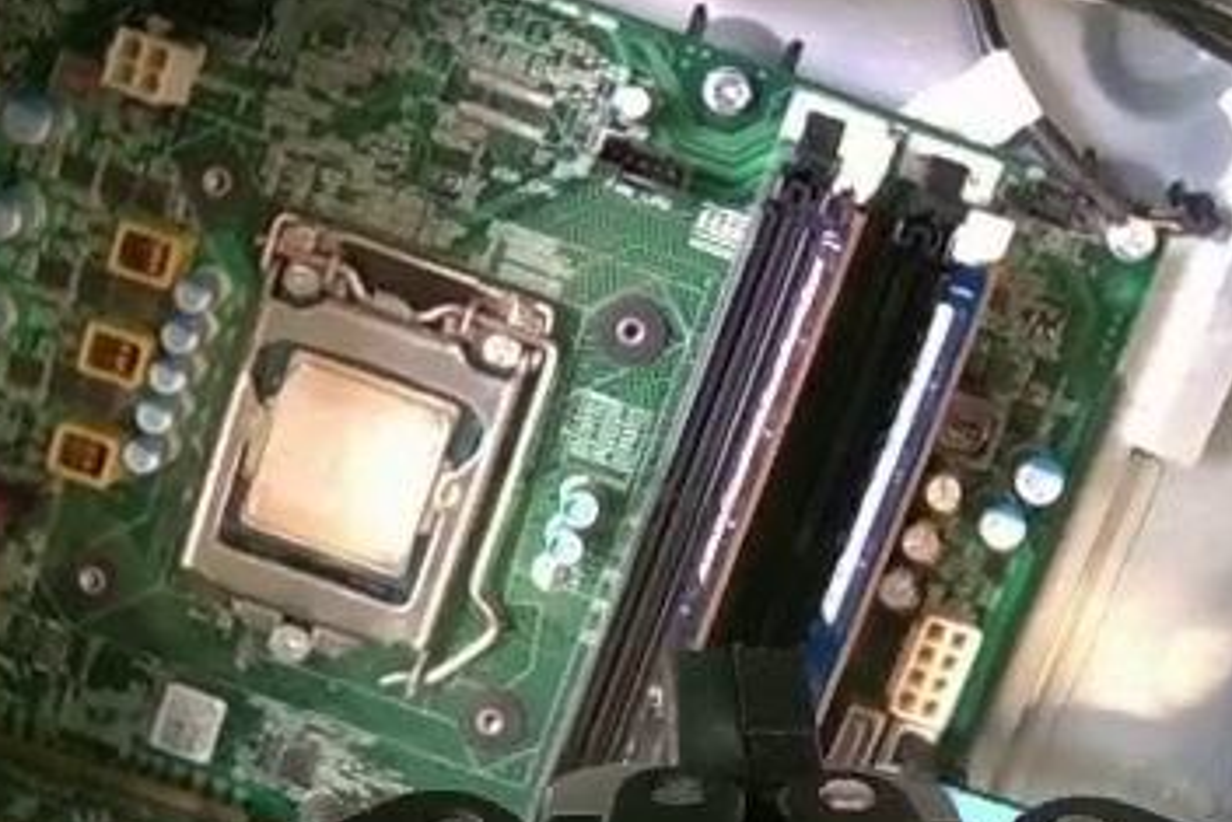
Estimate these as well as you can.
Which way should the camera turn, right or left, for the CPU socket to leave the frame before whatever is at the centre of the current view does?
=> right
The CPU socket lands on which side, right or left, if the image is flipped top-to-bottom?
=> left
